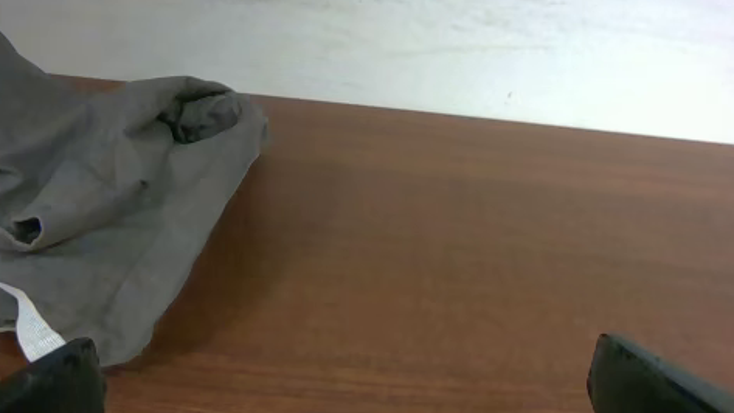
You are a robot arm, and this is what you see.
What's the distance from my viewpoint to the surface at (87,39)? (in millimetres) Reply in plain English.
Maybe 616 millimeters.
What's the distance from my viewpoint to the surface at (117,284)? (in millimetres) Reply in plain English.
Maybe 266 millimeters.
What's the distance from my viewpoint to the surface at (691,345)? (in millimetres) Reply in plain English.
Maybe 347 millimeters.
